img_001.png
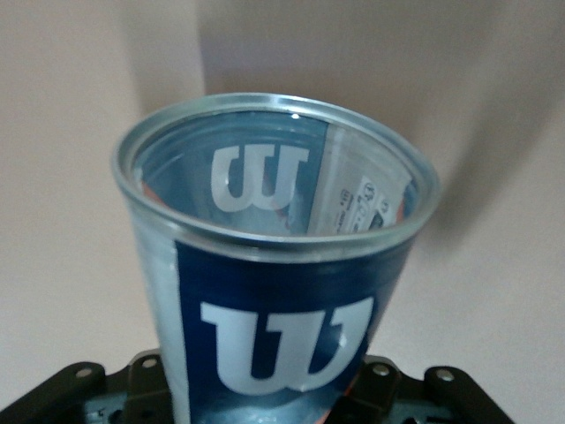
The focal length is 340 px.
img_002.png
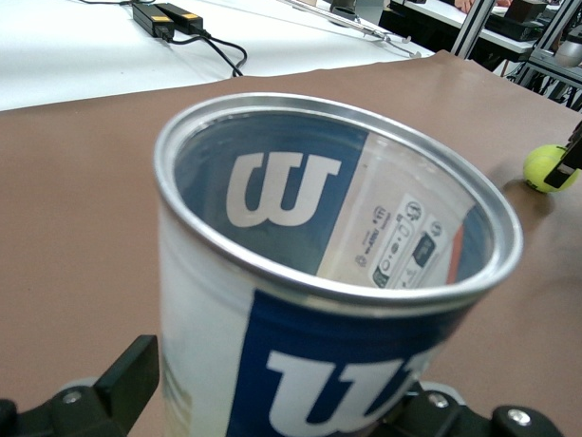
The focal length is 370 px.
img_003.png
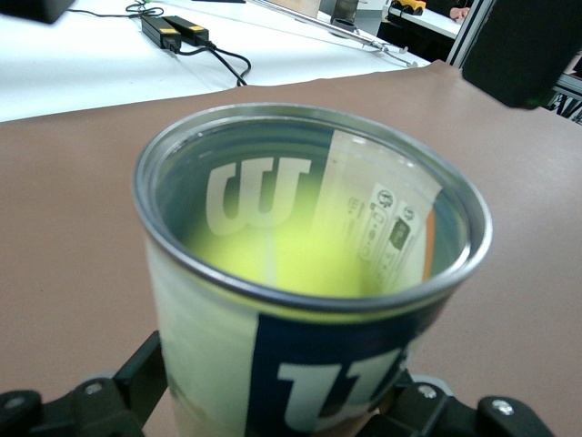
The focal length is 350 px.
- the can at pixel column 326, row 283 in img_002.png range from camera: 2.8 inches
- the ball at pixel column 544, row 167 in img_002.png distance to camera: 20.0 inches
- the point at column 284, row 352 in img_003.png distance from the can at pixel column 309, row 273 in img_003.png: 3.3 inches
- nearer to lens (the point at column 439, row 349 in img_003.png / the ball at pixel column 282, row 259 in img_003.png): the ball at pixel column 282, row 259 in img_003.png
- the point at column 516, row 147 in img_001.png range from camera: 4.6 inches
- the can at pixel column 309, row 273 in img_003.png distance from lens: 6.4 inches
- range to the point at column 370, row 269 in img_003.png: 5.8 inches
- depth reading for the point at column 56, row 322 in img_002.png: 9.8 inches
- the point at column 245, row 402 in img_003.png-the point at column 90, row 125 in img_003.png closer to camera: the point at column 245, row 402 in img_003.png
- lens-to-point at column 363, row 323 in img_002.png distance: 2.9 inches
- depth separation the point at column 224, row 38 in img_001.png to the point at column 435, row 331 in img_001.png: 2.6 inches
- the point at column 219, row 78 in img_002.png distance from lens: 24.5 inches
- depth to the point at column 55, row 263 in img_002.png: 11.2 inches
